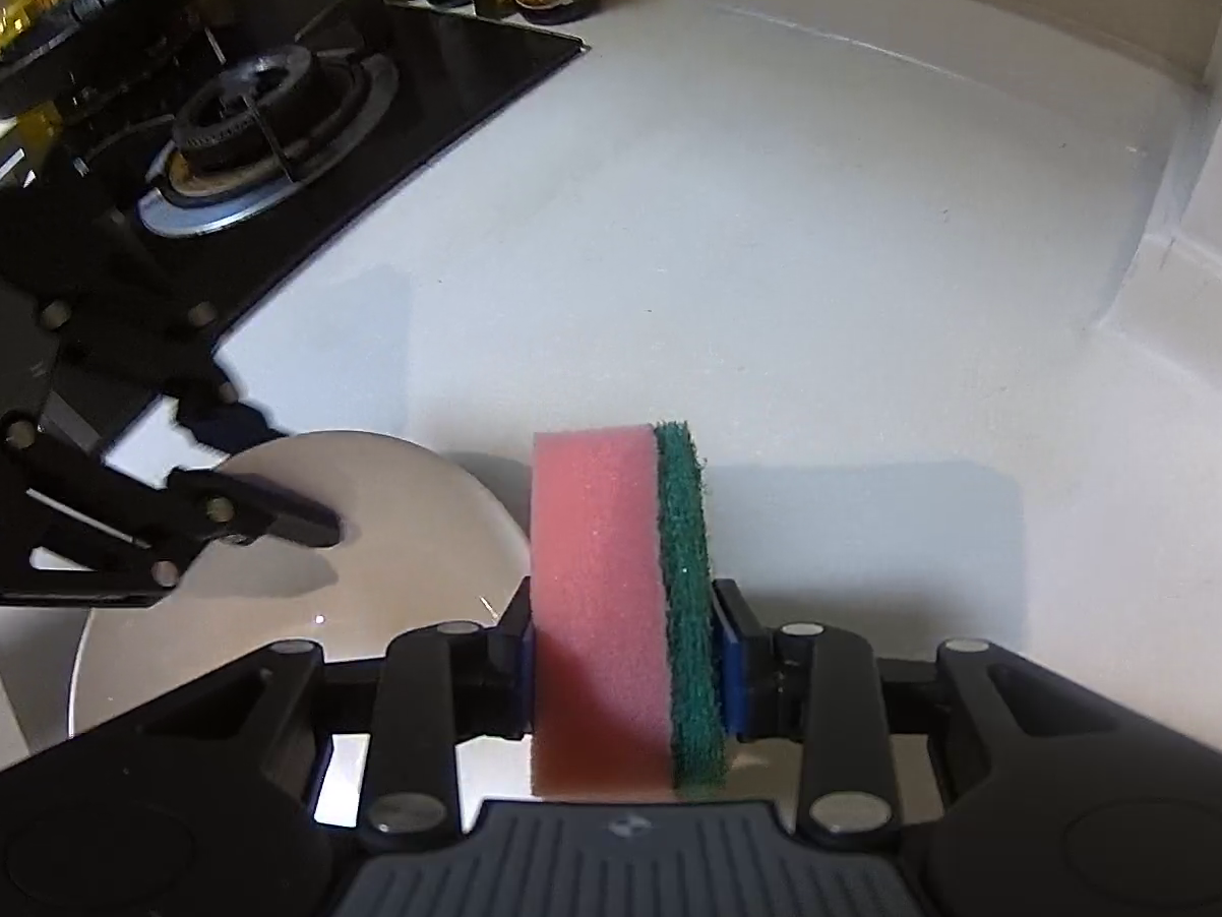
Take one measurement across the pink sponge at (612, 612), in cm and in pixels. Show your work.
Physical size ≈ 2.0 cm
Opposite edges: (533, 613), (665, 612)
Apparent size = √((665 − 533)² + (613 − 612)²) = 132 px
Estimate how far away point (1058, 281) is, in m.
0.291
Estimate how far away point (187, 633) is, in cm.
19.9
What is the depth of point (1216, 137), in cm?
19.6
